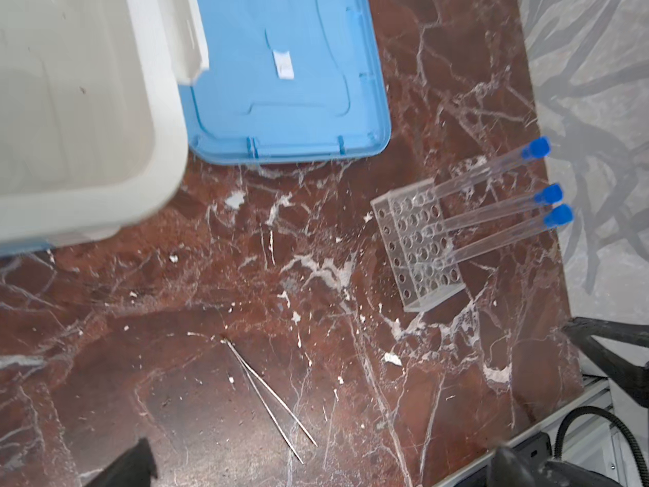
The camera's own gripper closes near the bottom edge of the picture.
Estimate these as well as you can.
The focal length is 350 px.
the blue lid at (x=288, y=96) lateral side relative to the gripper: left
the blue lid at (x=288, y=96) depth along approach from fingertips: 34.3 cm
